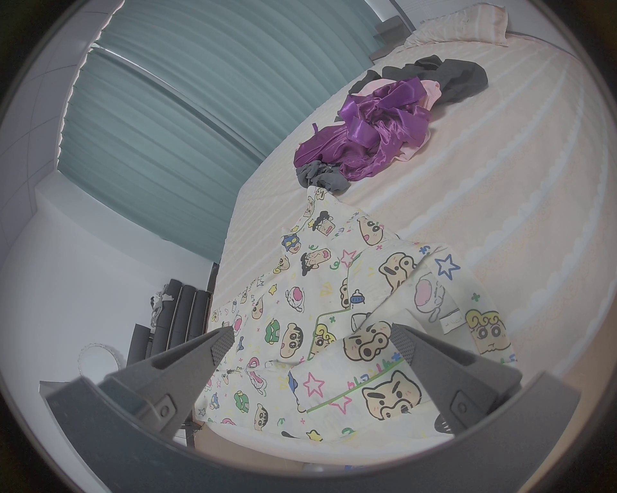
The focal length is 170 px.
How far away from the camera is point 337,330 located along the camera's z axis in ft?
0.63

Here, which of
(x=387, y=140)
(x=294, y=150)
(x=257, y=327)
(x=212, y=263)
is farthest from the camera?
(x=212, y=263)

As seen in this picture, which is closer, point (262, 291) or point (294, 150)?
point (262, 291)

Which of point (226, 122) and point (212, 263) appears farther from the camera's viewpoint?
point (212, 263)

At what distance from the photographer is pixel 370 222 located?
0.22 metres

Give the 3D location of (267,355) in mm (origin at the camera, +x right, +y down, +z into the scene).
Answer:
(-71, 191, 256)

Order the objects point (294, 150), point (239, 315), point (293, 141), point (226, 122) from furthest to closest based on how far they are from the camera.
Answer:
1. point (226, 122)
2. point (293, 141)
3. point (294, 150)
4. point (239, 315)

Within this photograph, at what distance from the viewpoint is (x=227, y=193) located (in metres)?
1.59

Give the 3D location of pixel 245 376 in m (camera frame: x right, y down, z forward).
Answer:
(-0.114, 0.237, 0.246)

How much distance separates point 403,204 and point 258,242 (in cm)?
40.5

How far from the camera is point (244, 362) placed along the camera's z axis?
0.929 feet

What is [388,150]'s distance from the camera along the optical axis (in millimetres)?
248

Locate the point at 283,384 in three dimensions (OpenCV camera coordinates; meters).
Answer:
(-0.033, 0.189, 0.186)

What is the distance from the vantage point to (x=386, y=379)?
0.11 meters

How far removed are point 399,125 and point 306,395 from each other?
0.39m

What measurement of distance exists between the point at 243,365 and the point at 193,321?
5.944 feet

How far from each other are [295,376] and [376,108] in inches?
16.46

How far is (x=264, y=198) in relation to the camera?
0.66 metres

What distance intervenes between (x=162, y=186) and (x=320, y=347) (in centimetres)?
207.7

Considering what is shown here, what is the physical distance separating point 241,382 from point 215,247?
2151 mm

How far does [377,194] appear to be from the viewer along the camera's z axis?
0.847 feet

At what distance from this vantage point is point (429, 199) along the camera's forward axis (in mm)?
189
